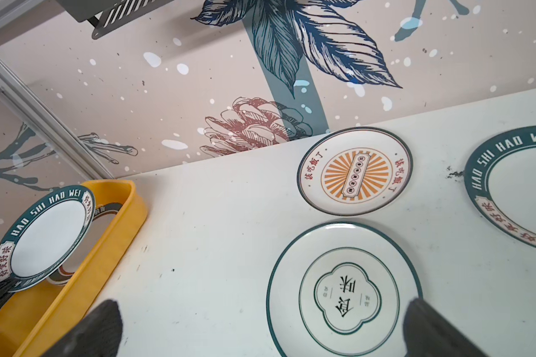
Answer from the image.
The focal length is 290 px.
The approach depth from the fingertips to the white sunburst plate @ (354, 173) is about 13.3 inches.
The side-to-side move that centers the gripper on the white sunburst plate @ (354, 173) is 6.0 inches to the right.
